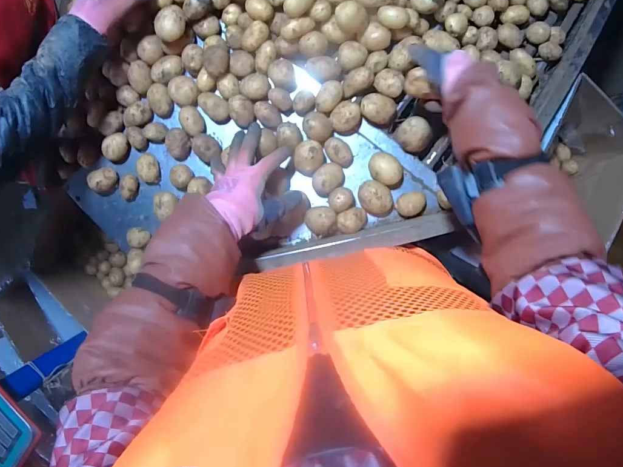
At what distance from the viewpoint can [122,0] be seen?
0.401 metres

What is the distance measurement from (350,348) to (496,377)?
0.303 feet

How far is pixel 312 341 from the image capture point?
246 mm

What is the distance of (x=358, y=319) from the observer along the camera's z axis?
0.860ft

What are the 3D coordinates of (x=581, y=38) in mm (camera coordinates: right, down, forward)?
(471, -329, 458)

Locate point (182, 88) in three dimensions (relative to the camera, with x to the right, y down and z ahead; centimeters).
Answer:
(-20.7, -21.8, 52.5)

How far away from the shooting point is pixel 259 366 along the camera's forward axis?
0.245m

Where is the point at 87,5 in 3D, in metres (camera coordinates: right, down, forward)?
(-0.333, -0.304, 0.386)

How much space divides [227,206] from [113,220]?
0.959 ft

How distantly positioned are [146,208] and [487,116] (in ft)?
1.752

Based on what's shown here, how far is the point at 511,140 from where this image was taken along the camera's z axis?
1.097 feet

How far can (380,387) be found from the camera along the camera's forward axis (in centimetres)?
19.3

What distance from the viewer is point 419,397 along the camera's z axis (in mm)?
178

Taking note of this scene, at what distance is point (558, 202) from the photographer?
0.293m

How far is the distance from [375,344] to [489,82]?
0.302 meters

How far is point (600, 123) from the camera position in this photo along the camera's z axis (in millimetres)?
558
